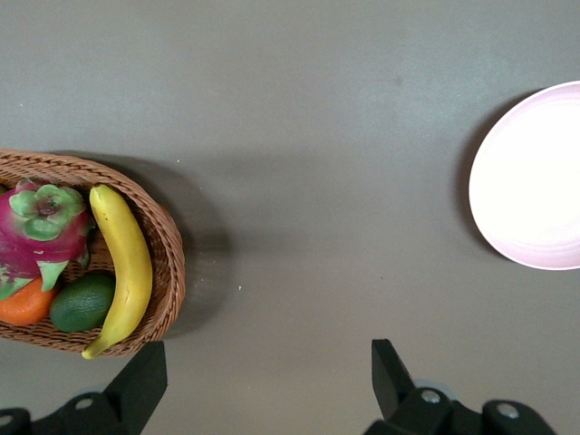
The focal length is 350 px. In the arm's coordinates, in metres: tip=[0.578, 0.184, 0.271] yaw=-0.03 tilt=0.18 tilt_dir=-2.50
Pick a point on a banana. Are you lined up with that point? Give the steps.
Banana: pixel (122, 267)
Spot straight below the gripper: (312, 217)
Gap right in the image ≈ -0.217 m
Gap up in the image ≈ -0.050 m
Image right, in the arm's axes = (cos(yaw), sin(yaw)) = (cos(-0.03), sin(-0.03)) = (1.000, -0.030)
Image up, in the arm's axes = (-sin(yaw), cos(yaw)) = (0.030, 1.000)
Move = gap right × image right + gap up × image up = -0.217 × (1.000, -0.030) + (-0.050) × (0.030, 1.000) = (-0.218, -0.043) m
Goal = tip + move = (0.578, 0.184) + (-0.218, -0.043) = (0.360, 0.141) m
Distance to move = √((-0.218)² + (-0.043)²) = 0.222 m
Lined up (within 0.02 m)? 0.222 ≥ 0.02, so no
